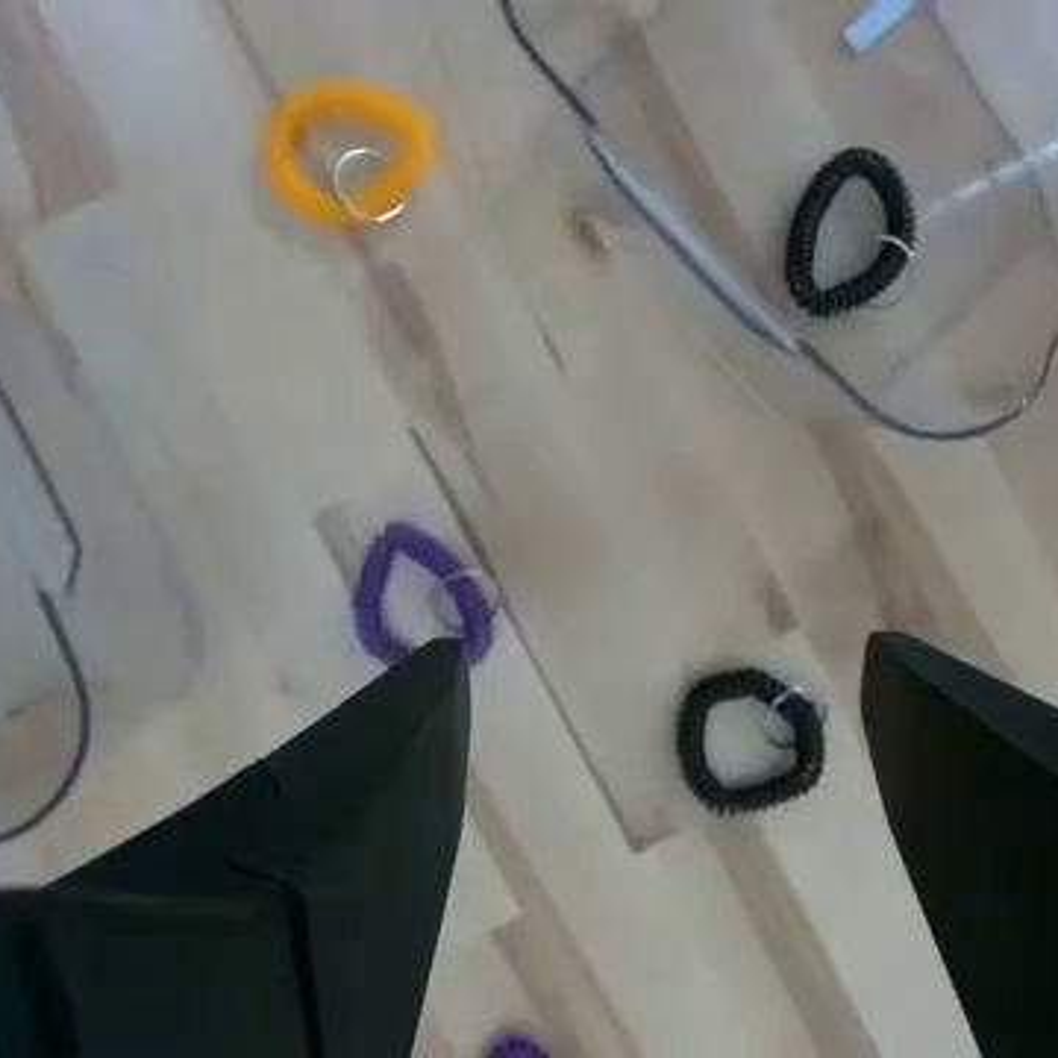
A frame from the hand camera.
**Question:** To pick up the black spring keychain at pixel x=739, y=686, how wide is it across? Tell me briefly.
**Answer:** 5.1 centimeters, roughly.

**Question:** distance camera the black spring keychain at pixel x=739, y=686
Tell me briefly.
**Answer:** Looks like 32.8 centimeters.

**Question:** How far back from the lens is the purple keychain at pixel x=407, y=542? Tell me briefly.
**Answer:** Approximately 32.4 centimeters.

